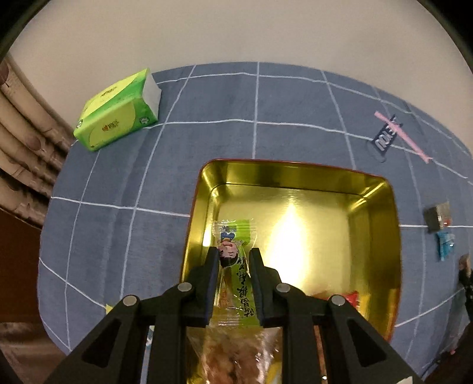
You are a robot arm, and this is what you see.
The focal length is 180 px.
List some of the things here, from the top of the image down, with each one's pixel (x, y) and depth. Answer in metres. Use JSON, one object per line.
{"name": "green tissue pack", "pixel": [131, 104], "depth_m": 0.186}
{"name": "gold metal tray", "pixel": [325, 231], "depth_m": 0.161}
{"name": "green snack packet", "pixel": [235, 304], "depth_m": 0.105}

